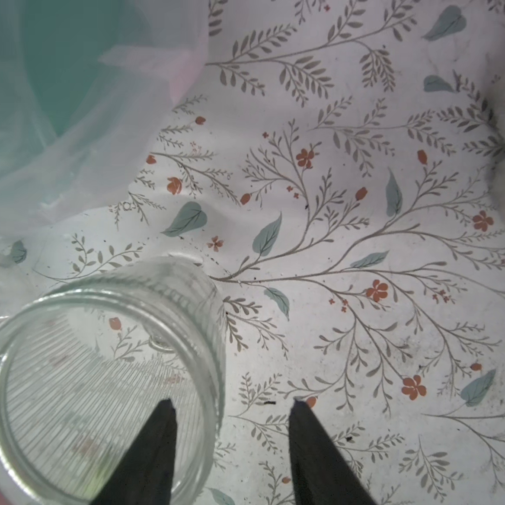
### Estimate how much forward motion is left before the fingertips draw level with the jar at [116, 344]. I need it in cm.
10.2 cm

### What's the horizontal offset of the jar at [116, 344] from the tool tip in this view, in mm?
88 mm left

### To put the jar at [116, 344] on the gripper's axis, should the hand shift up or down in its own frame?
down

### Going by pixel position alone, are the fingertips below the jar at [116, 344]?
yes

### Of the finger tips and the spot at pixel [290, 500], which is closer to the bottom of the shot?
the spot at pixel [290, 500]

